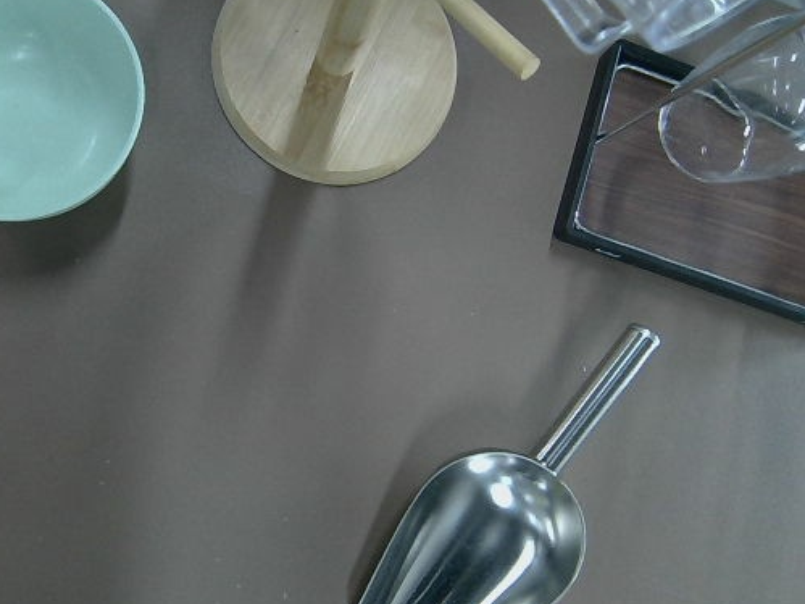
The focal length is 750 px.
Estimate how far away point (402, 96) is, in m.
0.449
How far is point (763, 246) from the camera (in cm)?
47.5
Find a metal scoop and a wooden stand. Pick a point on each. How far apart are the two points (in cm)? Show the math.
Metal scoop: pixel (470, 569), depth ≈ 41.6 cm
Wooden stand: pixel (333, 67), depth ≈ 43.0 cm
Gap across the image ≈ 29.5 cm
Depth gap = 43.0 − 41.6 = 1.4 cm
Total distance = √(gap across the image² + depth gap²) = √(29.5² + 1.4²) = 29.5 cm
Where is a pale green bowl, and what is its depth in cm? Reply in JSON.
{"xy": [5, 91], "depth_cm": 42.5}
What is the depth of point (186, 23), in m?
0.449
